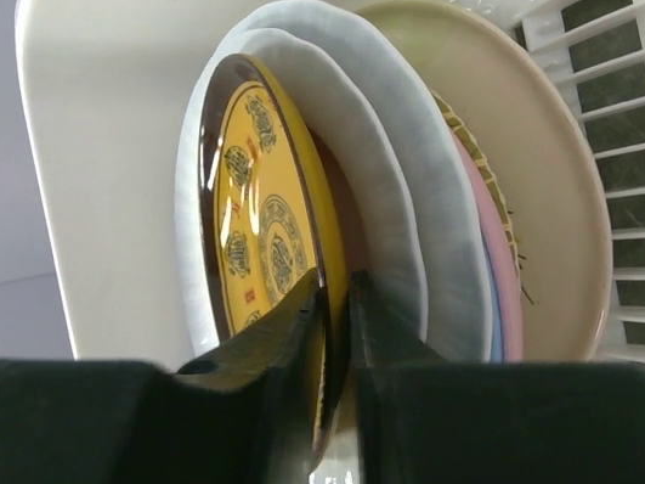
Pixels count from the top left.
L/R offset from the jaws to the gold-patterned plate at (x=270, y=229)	Left by 2.9 cm
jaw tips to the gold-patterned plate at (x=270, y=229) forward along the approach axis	3.9 cm
